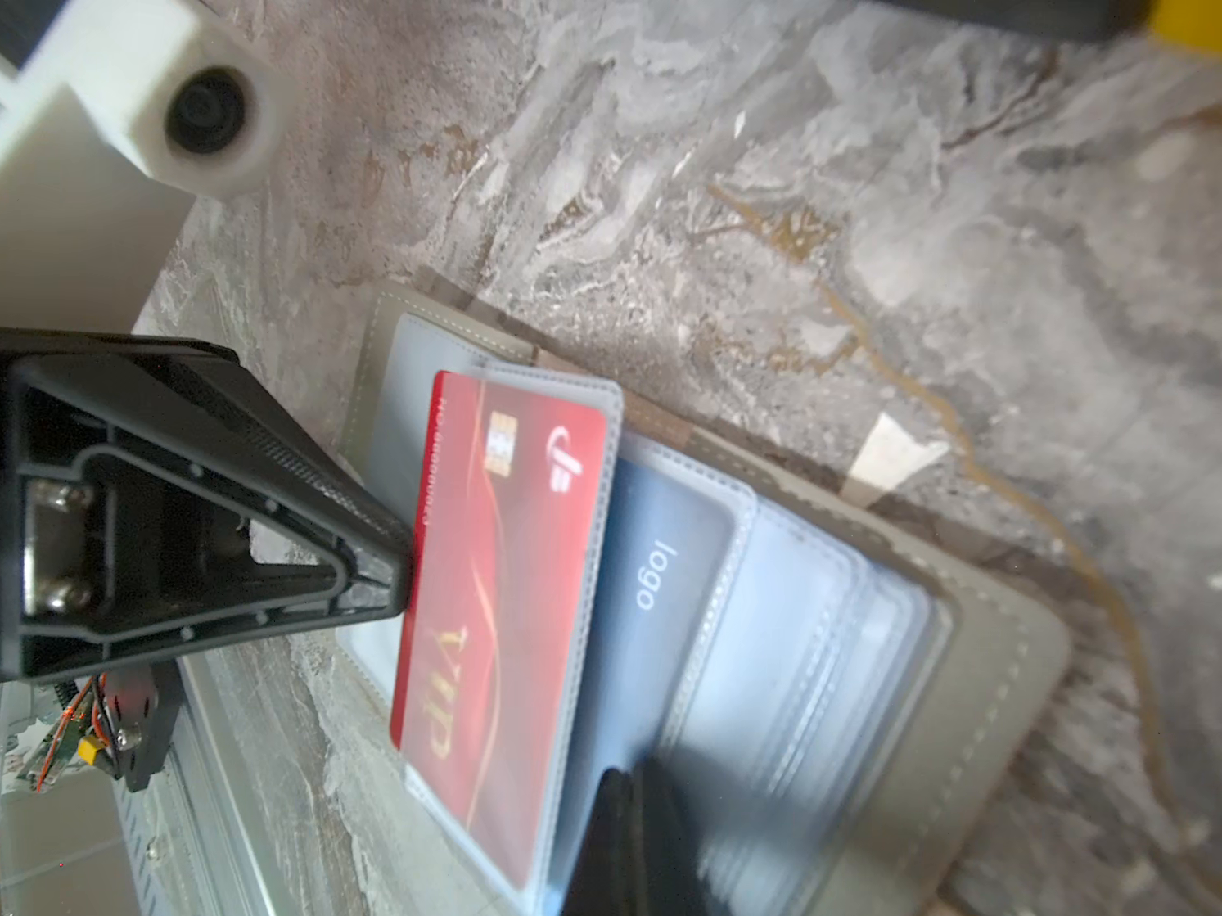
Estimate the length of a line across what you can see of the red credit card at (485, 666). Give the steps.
Actual size ≈ 8.4 cm
Edges: (463, 827), (523, 391)
Size in the image = √((523 − 463)² + (827 − 391)²) = 440 px
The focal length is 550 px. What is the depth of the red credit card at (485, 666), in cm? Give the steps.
Distance from the camera = focal length × actual size / size in the image = 550 × 8.4 / 440 = 10.5 cm
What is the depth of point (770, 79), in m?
0.09
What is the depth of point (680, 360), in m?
0.10
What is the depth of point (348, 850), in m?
0.17
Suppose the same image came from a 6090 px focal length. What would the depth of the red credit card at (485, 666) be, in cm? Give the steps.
Distance from the camera = focal length × actual size / size in the image = 6090 × 8.4 / 440 = 116.3 cm
